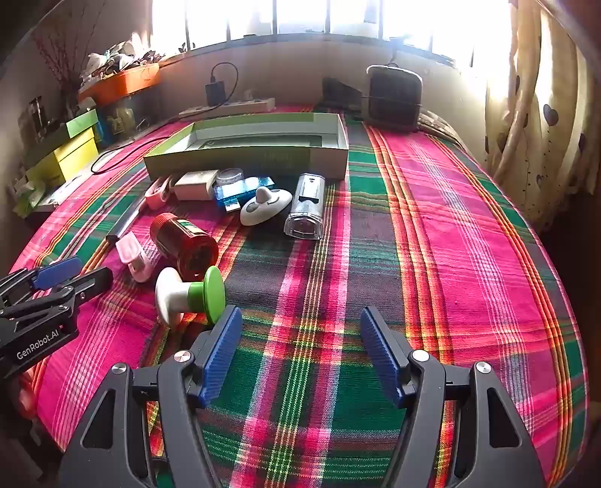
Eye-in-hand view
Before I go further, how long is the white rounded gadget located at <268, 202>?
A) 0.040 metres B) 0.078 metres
A
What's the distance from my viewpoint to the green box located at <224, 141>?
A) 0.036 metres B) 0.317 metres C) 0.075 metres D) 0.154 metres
B
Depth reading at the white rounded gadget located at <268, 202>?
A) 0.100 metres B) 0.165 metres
B
